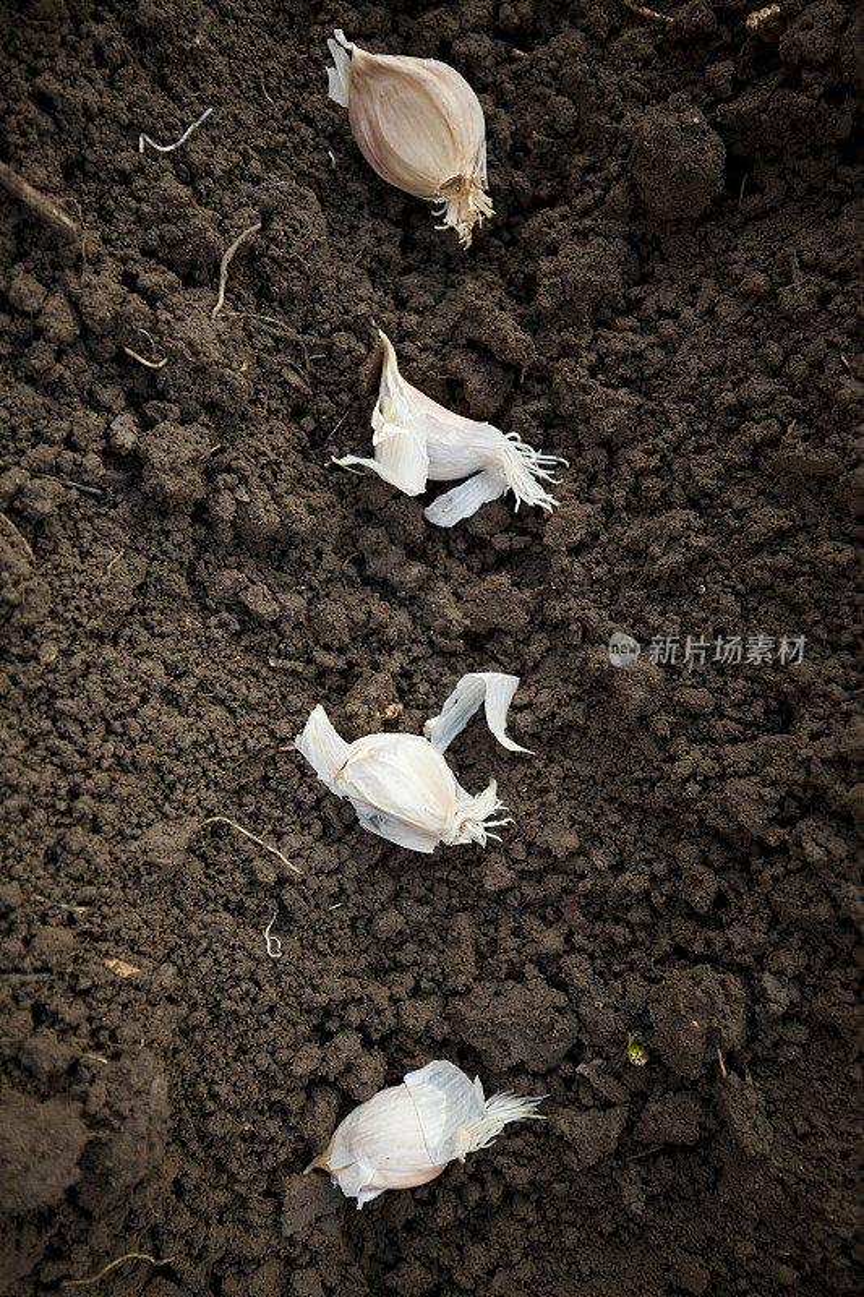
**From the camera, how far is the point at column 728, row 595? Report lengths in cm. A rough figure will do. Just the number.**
18

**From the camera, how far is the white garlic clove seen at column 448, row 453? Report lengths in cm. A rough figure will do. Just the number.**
19

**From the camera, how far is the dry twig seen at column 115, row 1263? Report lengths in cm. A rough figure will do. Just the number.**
16

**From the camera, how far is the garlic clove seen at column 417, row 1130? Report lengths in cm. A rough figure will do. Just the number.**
17

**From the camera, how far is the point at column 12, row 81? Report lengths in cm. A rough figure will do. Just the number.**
16

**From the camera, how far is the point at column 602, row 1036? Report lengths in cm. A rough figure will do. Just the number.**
18

